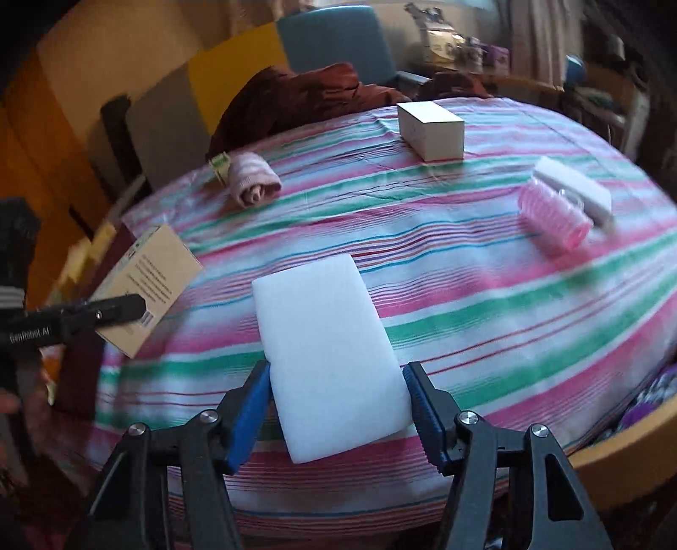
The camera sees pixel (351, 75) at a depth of 35.3 centimetres.
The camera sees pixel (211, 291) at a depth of 19.8 centimetres.
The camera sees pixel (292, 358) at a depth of 11.1 centimetres.
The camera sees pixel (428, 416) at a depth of 8.0 centimetres.
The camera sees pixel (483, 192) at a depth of 20.1 centimetres.
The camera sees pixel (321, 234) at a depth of 20.9 centimetres.
